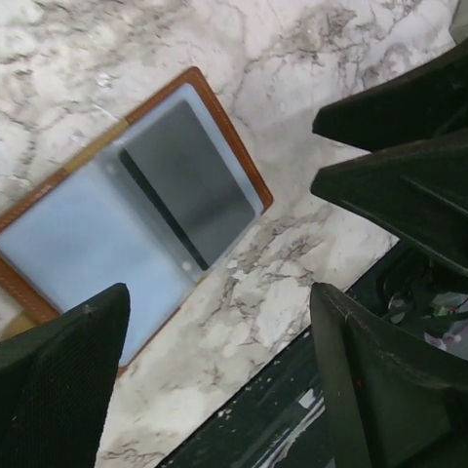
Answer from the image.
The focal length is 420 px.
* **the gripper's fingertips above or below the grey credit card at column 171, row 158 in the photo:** below
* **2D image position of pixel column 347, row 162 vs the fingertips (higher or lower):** higher
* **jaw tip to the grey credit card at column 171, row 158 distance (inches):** 4
